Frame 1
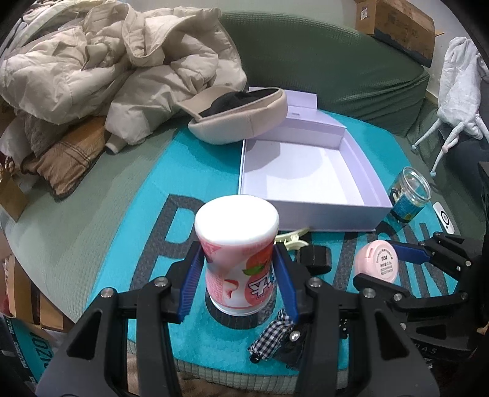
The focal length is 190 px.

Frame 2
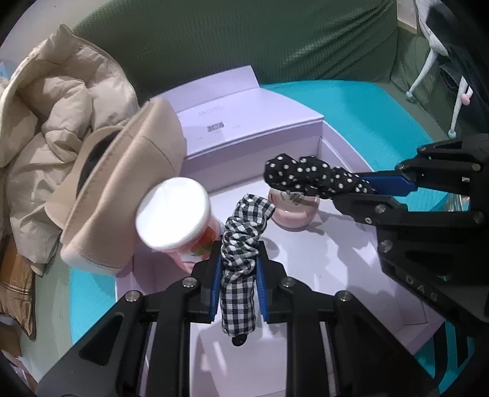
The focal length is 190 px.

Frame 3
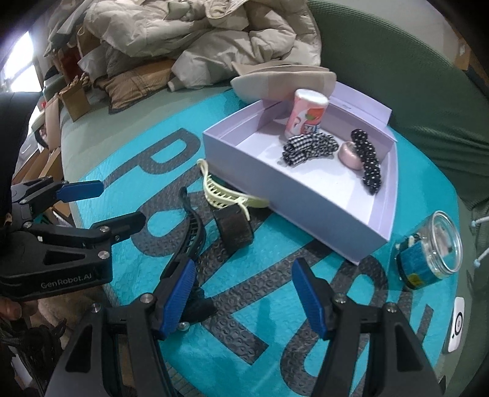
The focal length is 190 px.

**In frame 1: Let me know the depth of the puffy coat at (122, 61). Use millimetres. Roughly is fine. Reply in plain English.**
The distance between the lens and the puffy coat at (122, 61) is 314 millimetres.

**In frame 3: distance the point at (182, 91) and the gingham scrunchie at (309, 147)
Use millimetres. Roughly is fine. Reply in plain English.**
The Euclidean distance from the point at (182, 91) to the gingham scrunchie at (309, 147) measures 377 millimetres.

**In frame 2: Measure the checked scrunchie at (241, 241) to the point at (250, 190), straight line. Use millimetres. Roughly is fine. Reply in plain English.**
The straight-line distance between the checked scrunchie at (241, 241) and the point at (250, 190) is 103 millimetres.

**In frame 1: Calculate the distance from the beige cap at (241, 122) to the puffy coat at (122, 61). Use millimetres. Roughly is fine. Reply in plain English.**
The Euclidean distance from the beige cap at (241, 122) to the puffy coat at (122, 61) measures 381 millimetres.

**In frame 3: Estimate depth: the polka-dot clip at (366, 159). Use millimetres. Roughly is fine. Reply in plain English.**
The distance between the camera and the polka-dot clip at (366, 159) comes out to 218 millimetres.

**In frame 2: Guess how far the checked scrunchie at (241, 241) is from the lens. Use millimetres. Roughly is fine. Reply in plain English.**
The scene depth at the checked scrunchie at (241, 241) is 102 millimetres.

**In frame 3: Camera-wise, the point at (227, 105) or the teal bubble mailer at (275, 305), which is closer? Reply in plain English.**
Between the point at (227, 105) and the teal bubble mailer at (275, 305), the one closer to the camera is the teal bubble mailer at (275, 305).

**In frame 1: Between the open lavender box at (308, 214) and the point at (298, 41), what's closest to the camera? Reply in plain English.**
Measured from the camera, the closer of the open lavender box at (308, 214) and the point at (298, 41) is the open lavender box at (308, 214).

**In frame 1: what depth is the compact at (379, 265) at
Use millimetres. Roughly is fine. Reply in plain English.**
The camera sees the compact at (379, 265) at a depth of 121 millimetres.

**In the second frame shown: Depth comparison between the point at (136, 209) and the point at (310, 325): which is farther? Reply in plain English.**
Between the point at (136, 209) and the point at (310, 325), the object deeper in the scene is the point at (136, 209).

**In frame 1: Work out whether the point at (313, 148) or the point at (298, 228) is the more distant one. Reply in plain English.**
Of the point at (313, 148) and the point at (298, 228), the more remote from the camera is the point at (313, 148).

